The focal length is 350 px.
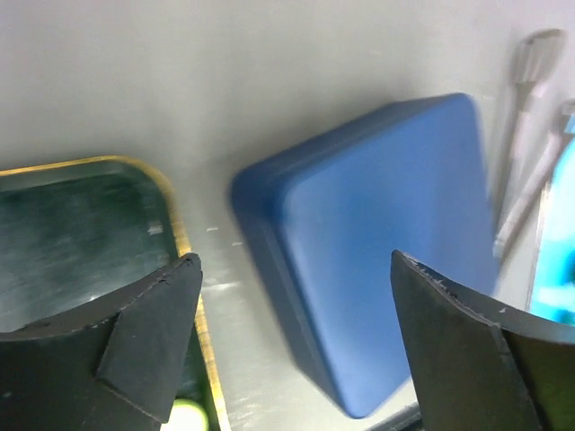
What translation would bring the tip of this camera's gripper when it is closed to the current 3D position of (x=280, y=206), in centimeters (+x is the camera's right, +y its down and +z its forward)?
(-0.7, -2.4, 2.9)

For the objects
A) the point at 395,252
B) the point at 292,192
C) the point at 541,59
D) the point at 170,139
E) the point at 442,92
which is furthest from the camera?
the point at 541,59

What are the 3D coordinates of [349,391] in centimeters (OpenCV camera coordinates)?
(3.7, 11.4, 22.7)

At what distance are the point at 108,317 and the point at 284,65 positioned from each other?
20.9cm

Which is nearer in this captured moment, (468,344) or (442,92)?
(468,344)

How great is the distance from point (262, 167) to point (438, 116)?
0.393 feet

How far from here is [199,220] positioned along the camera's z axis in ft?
0.743

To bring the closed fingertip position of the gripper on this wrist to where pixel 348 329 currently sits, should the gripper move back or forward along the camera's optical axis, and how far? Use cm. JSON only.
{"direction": "forward", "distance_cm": 6.6}

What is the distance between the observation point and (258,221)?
0.644ft

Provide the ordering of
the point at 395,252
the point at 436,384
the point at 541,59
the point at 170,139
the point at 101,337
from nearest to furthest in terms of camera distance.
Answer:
the point at 101,337, the point at 436,384, the point at 395,252, the point at 170,139, the point at 541,59

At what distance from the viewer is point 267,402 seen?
27.6 centimetres

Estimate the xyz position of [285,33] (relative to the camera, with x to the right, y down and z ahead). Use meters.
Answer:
(-0.005, -0.125, 0.238)

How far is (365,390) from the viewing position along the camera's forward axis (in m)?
0.234

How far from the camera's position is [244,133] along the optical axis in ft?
0.768

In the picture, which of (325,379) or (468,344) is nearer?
(468,344)

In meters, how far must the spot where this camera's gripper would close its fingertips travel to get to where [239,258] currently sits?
0.104

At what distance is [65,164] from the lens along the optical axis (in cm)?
16.5

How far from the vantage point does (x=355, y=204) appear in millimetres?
199

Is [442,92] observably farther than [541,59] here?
No

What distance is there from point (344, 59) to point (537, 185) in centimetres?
34.1

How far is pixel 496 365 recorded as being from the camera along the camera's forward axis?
0.226 feet

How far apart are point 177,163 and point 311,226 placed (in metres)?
0.093

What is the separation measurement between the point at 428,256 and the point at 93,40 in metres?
0.240

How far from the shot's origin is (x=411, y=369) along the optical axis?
0.121m

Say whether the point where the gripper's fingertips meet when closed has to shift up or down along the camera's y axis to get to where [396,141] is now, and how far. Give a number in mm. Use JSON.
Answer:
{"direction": "up", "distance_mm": 64}

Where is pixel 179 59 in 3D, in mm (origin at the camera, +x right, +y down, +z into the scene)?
(-67, -93, 206)
